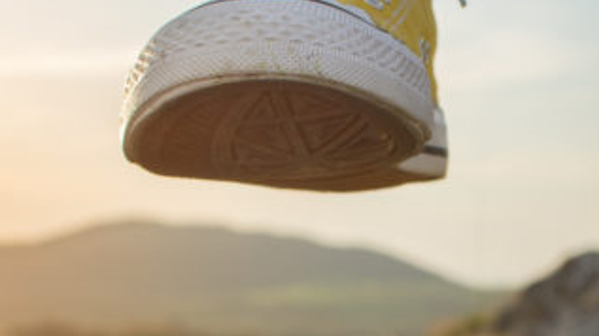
Point (218, 82) sits 44.1 cm from the camera.
The distance from point (290, 151) to the white rubber sole at (282, 97) is 3.3 cm.
Point (290, 87) appears at a camera distance of 44.6 cm.
Seen from the camera, the white rubber sole at (282, 97) lies at a depth of 45.4 cm.
